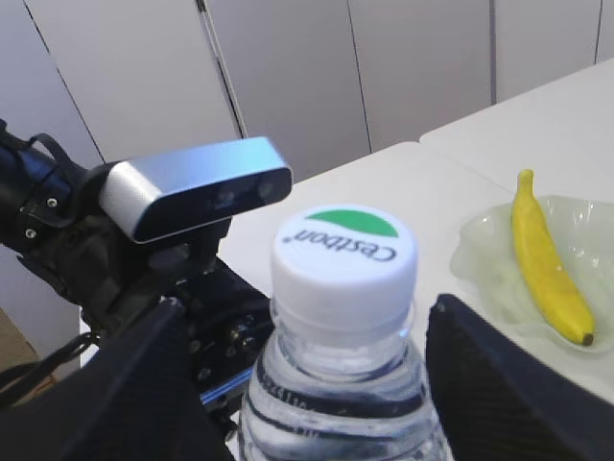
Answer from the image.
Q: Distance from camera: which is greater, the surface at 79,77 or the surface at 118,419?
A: The surface at 79,77 is more distant.
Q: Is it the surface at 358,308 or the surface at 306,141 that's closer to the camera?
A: I'd say the surface at 358,308.
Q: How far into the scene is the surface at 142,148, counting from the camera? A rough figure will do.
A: 1387 mm from the camera.
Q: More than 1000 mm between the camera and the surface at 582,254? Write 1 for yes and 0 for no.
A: 0
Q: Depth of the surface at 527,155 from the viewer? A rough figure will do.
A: Estimated at 751 mm.
